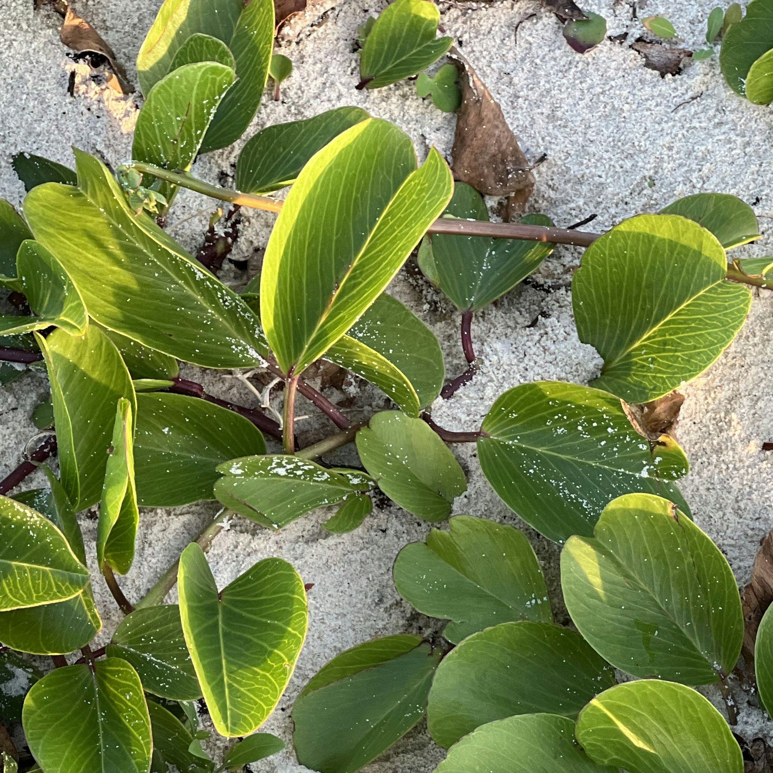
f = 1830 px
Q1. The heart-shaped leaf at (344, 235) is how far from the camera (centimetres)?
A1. 50 centimetres.

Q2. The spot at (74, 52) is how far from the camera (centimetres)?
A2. 58 centimetres.

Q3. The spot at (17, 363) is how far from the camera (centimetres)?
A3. 57 centimetres.

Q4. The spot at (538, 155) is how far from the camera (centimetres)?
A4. 58 centimetres.

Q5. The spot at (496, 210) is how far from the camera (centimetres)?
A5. 58 centimetres.

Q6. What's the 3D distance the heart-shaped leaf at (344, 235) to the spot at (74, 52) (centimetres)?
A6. 14 centimetres.

